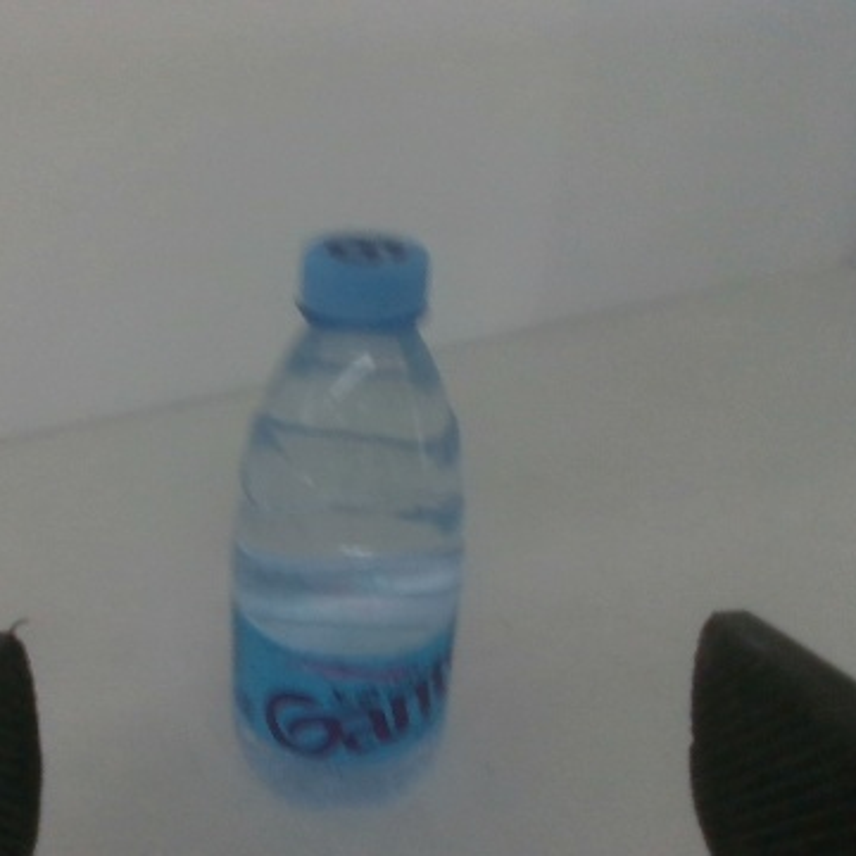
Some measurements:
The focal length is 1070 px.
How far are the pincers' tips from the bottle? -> about 143 mm
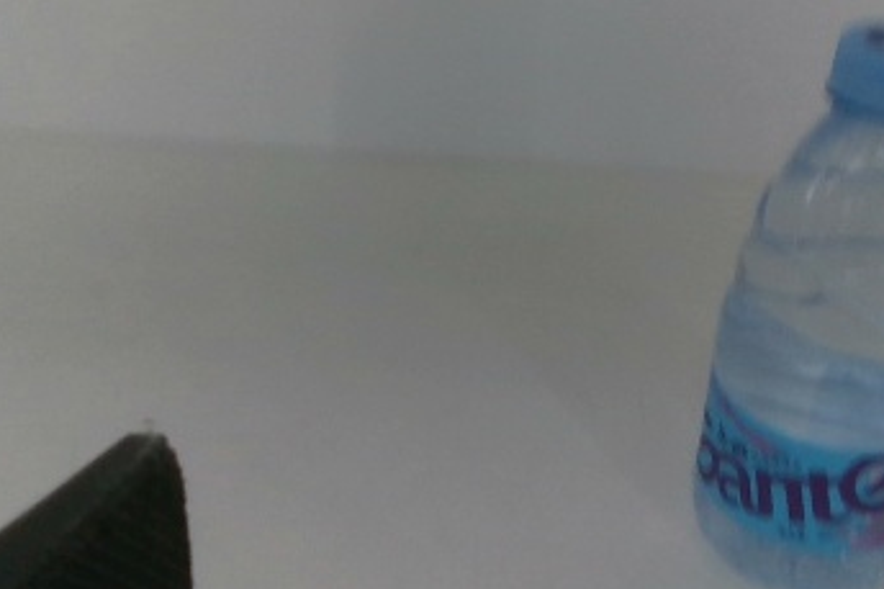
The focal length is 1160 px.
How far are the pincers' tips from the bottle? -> about 208 mm
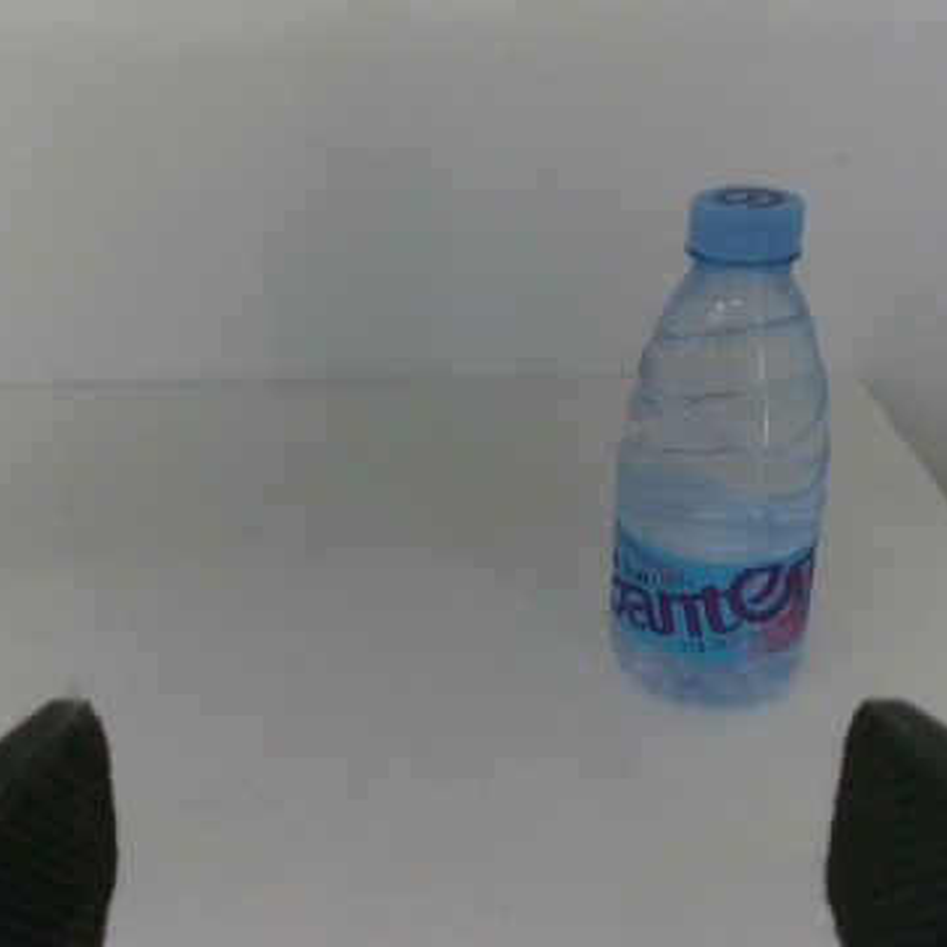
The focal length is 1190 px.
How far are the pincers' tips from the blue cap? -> about 258 mm
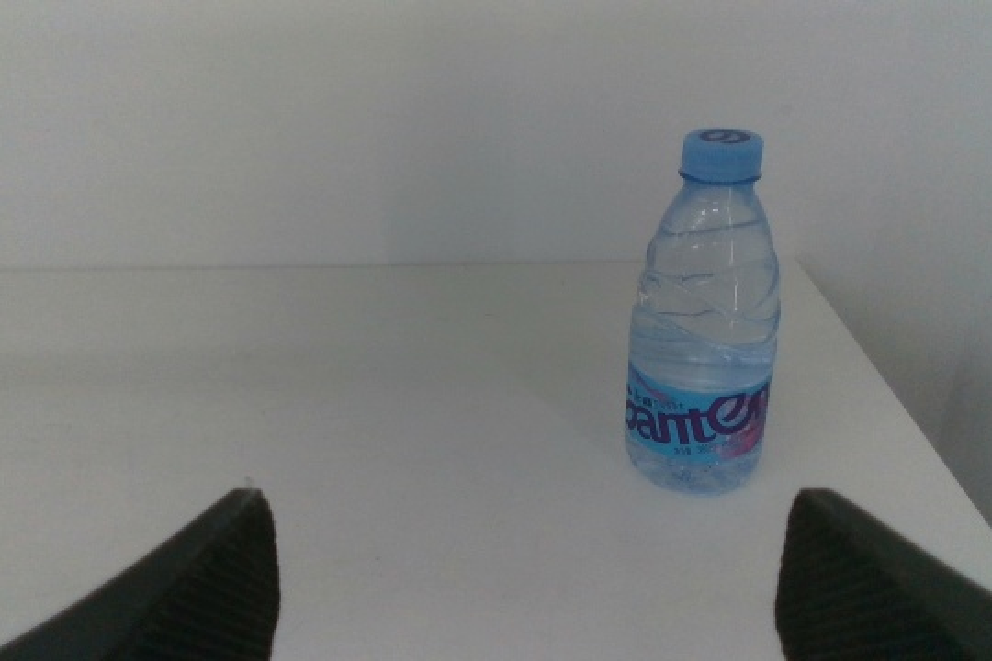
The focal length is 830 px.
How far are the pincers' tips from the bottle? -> about 264 mm
